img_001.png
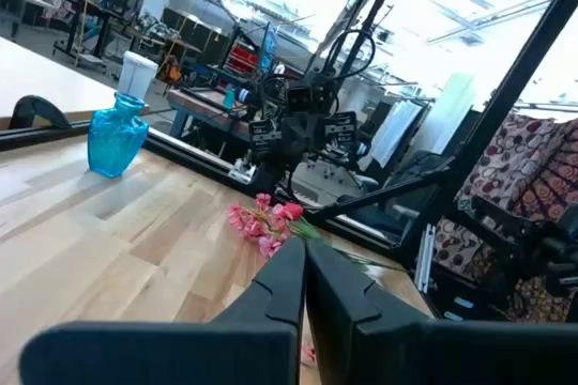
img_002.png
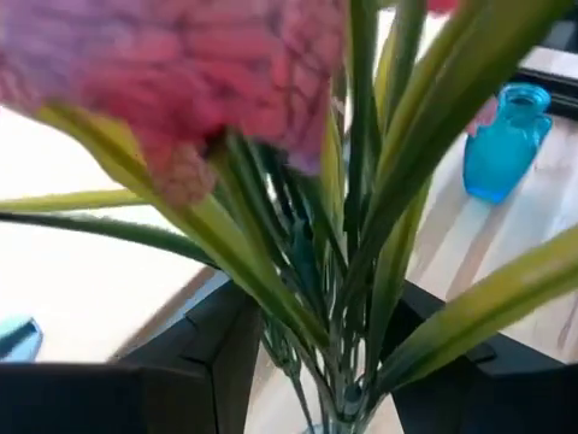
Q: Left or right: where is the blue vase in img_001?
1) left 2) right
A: 1)
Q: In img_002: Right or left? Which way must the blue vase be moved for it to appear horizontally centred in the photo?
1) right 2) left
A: 2)
